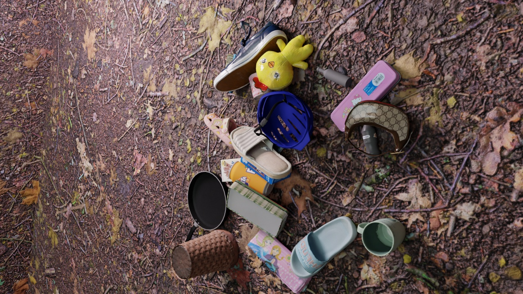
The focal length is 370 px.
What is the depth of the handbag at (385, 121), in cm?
95.3
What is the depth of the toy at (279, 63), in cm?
114.8
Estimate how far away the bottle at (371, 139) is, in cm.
99.8
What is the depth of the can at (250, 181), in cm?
123.4
